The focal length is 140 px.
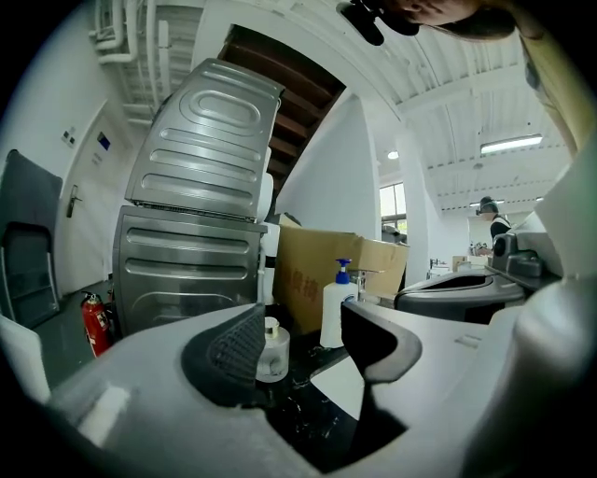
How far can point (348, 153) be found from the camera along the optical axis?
1.166 metres

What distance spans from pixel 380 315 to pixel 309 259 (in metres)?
0.496

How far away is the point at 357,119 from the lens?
42.52 inches

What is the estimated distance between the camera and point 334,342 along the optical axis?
0.851 feet

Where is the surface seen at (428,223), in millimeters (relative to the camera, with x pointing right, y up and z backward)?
(1418, 151, -1245)

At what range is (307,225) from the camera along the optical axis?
1563 millimetres

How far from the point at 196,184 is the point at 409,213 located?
191.8cm

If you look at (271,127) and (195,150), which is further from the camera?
(271,127)

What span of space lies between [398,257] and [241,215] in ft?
2.308

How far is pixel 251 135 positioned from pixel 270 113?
18.8cm

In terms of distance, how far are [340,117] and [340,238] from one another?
5.220ft

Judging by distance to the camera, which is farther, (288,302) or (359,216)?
(359,216)

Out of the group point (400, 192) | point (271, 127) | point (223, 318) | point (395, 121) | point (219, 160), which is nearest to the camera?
point (223, 318)

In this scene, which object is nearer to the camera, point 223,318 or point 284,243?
point 223,318

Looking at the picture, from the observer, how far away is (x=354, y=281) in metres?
0.359

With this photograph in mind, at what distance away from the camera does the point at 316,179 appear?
1.510 meters

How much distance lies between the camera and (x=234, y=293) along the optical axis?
458 mm

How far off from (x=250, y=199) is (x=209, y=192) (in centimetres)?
14.7

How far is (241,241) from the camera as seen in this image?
0.479 metres

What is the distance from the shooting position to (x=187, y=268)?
371 millimetres

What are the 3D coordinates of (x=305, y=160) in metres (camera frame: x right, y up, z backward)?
(0.063, 1.022, -1.729)

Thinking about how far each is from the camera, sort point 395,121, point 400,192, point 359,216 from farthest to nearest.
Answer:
point 400,192, point 395,121, point 359,216

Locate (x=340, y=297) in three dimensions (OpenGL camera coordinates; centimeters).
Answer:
(8.1, -12.5, -27.3)
